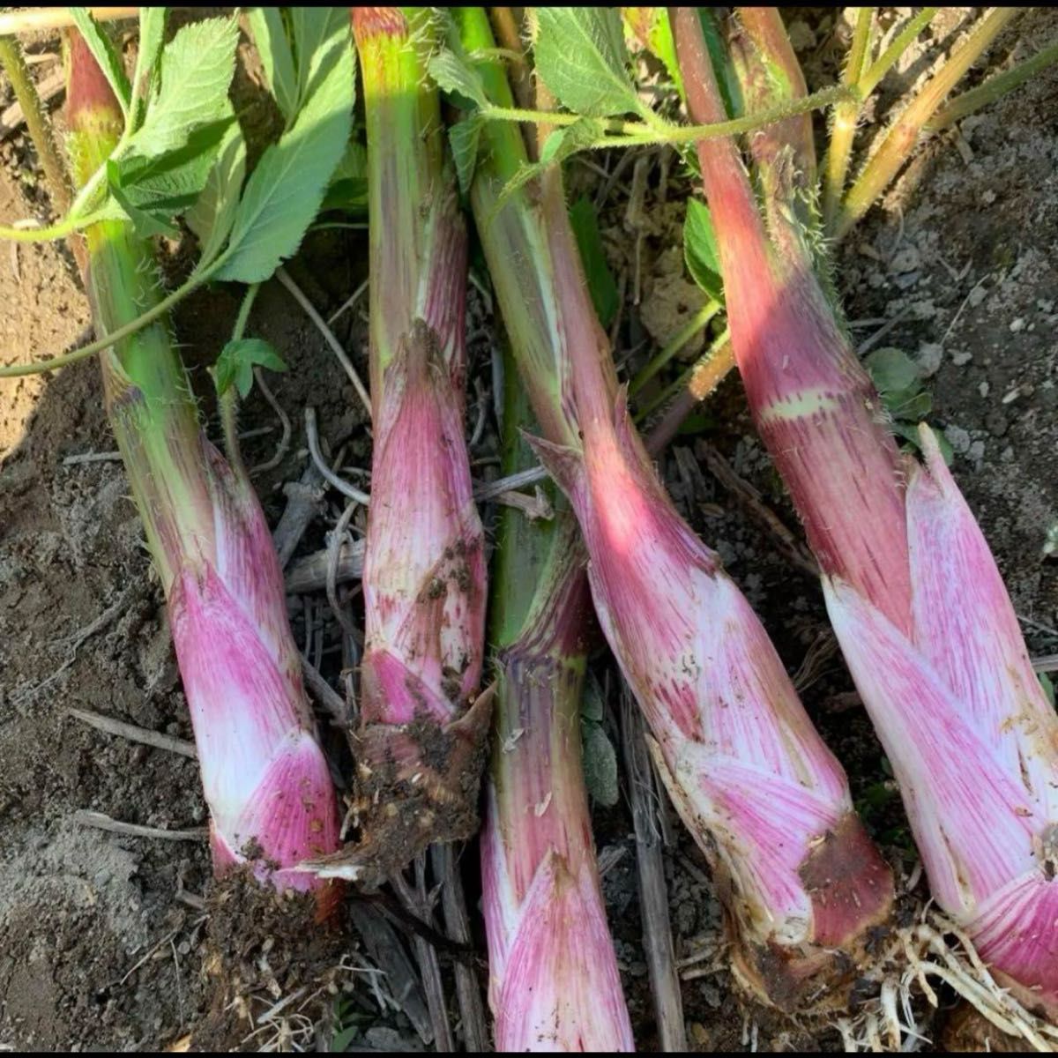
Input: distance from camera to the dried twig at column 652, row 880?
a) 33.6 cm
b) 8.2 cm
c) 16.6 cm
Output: a
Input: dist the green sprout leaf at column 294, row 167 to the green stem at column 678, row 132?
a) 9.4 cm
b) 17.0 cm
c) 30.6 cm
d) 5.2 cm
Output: a
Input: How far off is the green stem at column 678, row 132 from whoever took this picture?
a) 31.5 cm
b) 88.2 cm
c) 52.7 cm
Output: a
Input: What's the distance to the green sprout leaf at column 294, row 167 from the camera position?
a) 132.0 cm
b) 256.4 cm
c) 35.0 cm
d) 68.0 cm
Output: c
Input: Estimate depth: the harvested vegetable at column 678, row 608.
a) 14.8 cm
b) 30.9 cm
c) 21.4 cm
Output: b
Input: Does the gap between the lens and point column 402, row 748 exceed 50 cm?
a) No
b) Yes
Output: a
